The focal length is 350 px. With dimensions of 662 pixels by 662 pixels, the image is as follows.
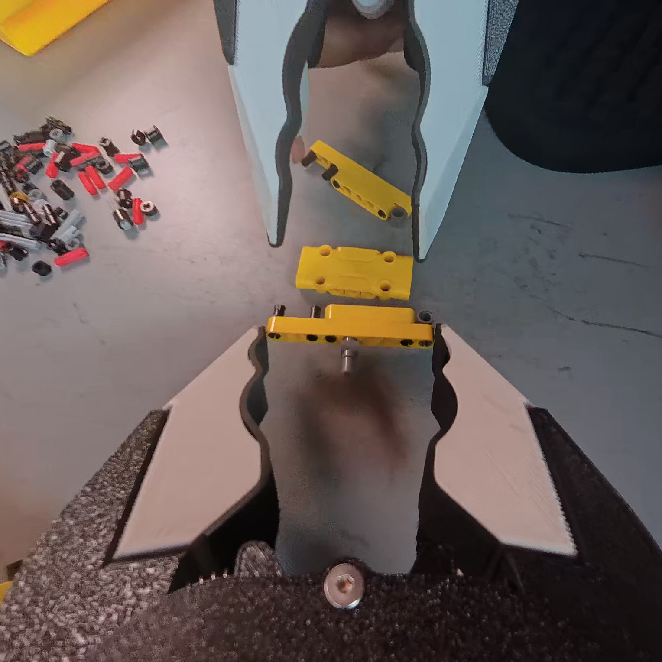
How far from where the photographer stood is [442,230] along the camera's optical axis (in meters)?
0.189

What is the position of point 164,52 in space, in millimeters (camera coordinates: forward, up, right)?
(264, 184, -109)

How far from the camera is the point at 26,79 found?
0.872 ft

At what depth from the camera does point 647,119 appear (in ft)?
0.586

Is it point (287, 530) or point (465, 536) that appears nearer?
point (465, 536)

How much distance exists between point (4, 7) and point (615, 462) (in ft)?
1.332

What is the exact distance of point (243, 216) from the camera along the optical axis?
205mm

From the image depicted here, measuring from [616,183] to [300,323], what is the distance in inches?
7.50

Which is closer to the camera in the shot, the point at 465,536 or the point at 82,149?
the point at 465,536

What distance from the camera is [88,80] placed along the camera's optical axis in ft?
0.852

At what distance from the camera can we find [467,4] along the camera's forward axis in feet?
0.404

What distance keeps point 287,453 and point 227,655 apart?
111mm

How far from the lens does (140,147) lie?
232 millimetres

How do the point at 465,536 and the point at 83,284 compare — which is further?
the point at 83,284

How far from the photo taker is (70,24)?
0.277 metres

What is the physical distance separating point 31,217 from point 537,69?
0.291 metres

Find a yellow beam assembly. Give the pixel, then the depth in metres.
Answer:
(350, 331), 0.146 metres

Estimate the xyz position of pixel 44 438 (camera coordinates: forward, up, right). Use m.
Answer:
(0.166, -0.051, -0.130)

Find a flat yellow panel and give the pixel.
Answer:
(355,273)
